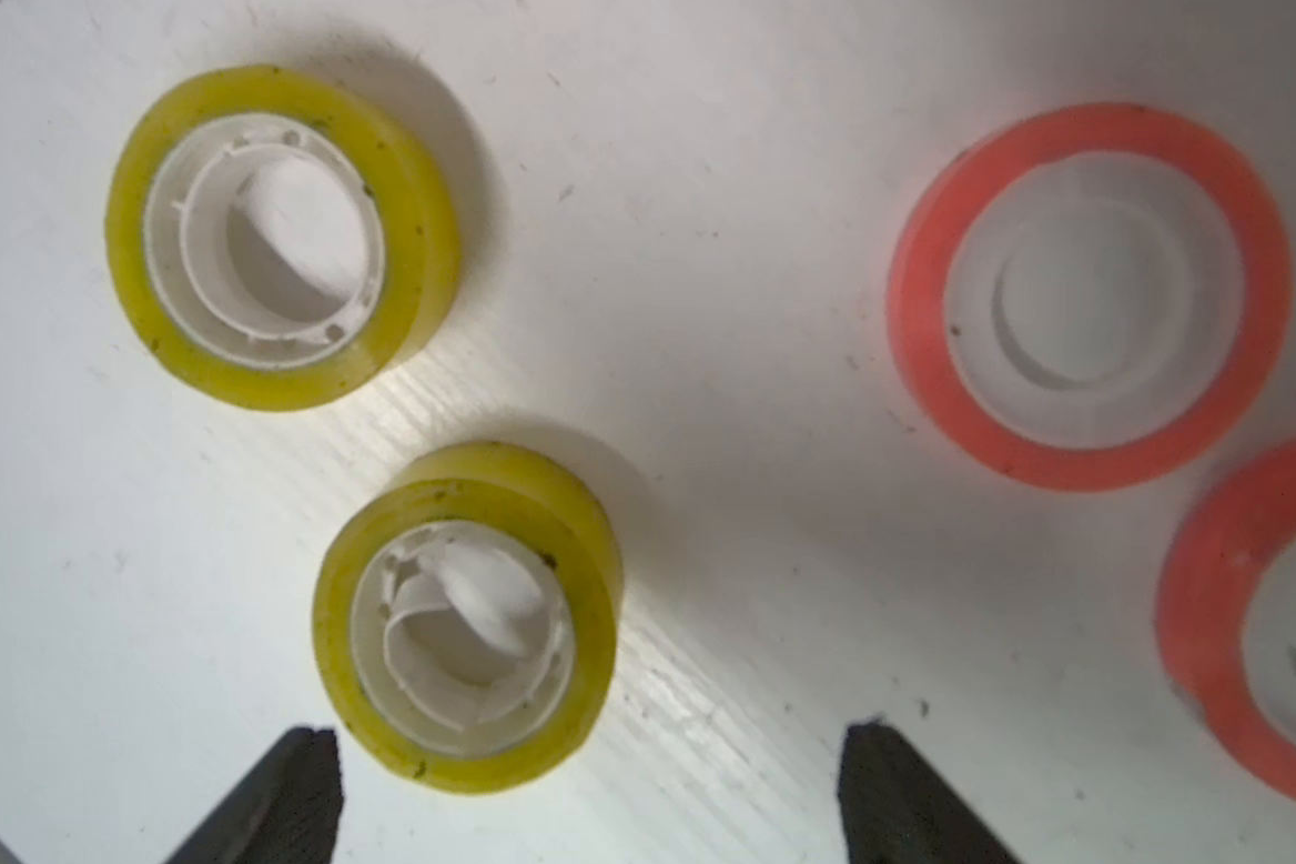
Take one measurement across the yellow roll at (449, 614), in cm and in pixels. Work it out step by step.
True span ≈ 4.6 cm
Edge pixels: (314, 601), (615, 631)
Span in pixels = √((615 − 314)² + (631 − 601)²) = 302 px
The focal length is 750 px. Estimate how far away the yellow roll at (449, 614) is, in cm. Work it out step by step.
Distance = focal length × true span ÷ span in pixels = 750 × 4.6 ÷ 302 = 11.4 cm
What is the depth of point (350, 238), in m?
0.120
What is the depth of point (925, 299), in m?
0.106
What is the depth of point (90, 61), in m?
0.122
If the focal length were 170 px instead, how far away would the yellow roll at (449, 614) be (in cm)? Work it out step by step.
Distance = focal length × true span ÷ span in pixels = 170 × 4.6 ÷ 302 = 2.6 cm
